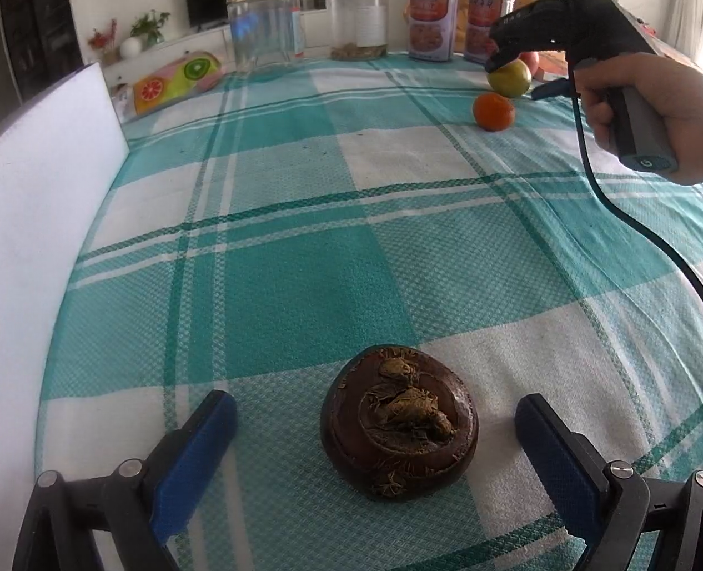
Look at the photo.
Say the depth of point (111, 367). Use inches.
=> 4.8 inches.
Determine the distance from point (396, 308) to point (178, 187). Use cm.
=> 17.0 centimeters.
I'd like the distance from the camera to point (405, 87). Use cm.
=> 30.0 centimeters.
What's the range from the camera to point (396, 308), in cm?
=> 13.5 centimeters.
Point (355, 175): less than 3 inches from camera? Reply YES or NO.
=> NO.
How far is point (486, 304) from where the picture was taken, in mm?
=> 134 millimeters.
